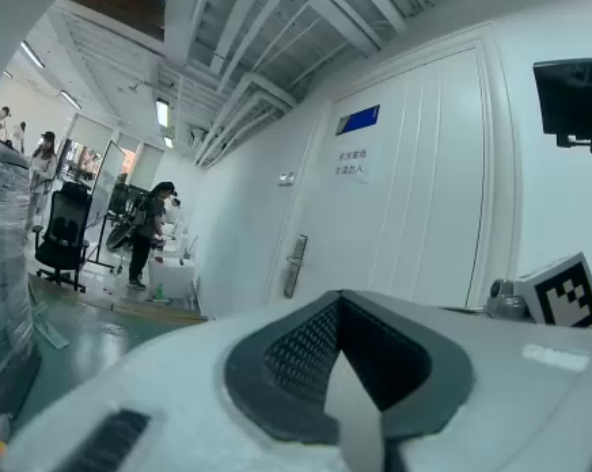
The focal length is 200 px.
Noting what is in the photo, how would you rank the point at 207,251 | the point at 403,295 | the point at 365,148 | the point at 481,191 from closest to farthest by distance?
the point at 481,191
the point at 403,295
the point at 365,148
the point at 207,251

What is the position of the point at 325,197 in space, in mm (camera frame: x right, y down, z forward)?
(145, -194, 1011)

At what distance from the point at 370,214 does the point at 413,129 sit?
386 mm

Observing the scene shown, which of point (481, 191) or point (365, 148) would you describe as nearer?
point (481, 191)

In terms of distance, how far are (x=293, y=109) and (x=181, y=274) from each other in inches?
103.99

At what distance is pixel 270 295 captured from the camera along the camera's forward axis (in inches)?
48.46

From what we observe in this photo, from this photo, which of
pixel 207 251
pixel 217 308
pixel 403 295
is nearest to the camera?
pixel 403 295

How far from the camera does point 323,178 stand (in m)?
1.055

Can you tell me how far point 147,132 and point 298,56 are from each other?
15.929 feet

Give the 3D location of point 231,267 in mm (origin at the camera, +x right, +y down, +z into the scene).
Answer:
(-600, 304, 1942)

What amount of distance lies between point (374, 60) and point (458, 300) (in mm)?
1320

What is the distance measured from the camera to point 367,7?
69.1cm

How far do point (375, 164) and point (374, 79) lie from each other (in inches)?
22.16

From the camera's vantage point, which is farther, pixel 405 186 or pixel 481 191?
pixel 405 186

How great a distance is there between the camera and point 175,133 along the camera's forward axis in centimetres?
406.3

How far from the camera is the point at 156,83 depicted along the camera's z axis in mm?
2286

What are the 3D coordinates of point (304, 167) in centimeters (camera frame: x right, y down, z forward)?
(4.7, -41.7, 120.3)

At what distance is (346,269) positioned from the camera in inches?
31.95

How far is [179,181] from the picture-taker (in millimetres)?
5362

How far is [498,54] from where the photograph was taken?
0.326 meters

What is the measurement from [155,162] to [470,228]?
677.1 centimetres

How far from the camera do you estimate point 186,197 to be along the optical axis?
5.564 m
